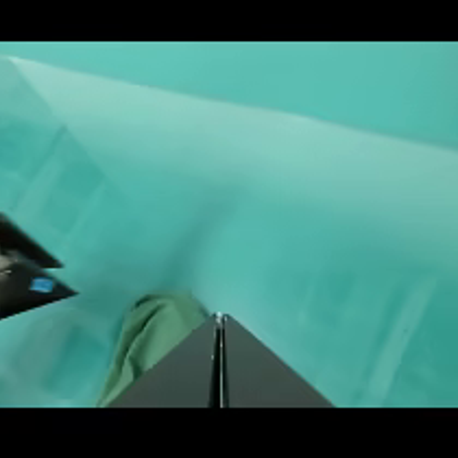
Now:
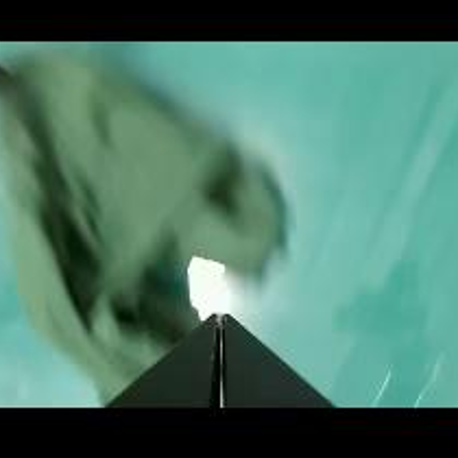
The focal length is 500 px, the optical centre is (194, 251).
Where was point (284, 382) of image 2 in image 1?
on the gripper
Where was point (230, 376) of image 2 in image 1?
on the gripper
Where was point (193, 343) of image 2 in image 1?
on the gripper
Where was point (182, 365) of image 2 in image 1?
on the gripper
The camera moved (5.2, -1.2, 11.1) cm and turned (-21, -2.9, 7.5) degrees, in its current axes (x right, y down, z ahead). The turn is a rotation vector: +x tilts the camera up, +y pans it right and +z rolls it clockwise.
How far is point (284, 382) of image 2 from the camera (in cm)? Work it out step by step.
Same point in image 1: it moves with the camera, so can't triangulate
Estimated depth: about 11.4 cm
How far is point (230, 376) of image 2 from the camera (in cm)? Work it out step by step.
Same point in image 1: it moves with the camera, so can't triangulate
Estimated depth: about 12.4 cm
